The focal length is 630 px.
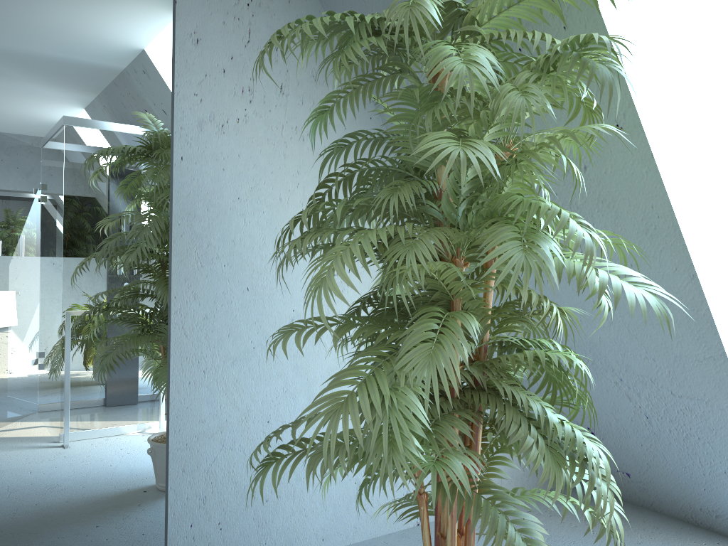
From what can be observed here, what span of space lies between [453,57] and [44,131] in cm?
141

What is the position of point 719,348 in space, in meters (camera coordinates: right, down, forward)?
(1.23, 0.26, 2.18)

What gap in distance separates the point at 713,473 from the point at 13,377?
8.75 feet

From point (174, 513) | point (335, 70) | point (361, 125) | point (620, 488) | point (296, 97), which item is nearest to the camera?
point (335, 70)

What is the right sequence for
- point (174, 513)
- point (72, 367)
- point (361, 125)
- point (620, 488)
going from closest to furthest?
point (72, 367) < point (174, 513) < point (361, 125) < point (620, 488)

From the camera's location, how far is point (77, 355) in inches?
81.0

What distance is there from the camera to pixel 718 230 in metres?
2.13

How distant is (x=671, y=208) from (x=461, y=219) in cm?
92

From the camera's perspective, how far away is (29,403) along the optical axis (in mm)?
1980

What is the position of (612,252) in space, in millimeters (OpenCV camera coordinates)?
(688, -58, 1745)

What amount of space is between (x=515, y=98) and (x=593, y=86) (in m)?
0.87

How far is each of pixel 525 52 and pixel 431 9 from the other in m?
0.99

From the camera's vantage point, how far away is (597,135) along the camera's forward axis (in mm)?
1329

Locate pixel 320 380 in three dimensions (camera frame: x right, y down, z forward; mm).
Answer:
(-175, 438, 2561)

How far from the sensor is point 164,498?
223cm

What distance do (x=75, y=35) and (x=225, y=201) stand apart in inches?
28.2

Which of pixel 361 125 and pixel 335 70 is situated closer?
pixel 335 70

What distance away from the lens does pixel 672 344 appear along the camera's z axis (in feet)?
7.64

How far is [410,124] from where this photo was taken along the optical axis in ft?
4.77

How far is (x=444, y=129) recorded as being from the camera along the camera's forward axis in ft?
4.83

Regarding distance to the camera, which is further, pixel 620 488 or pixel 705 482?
pixel 620 488

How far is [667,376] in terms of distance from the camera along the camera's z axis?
2.45 metres

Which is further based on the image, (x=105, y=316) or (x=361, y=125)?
(x=361, y=125)
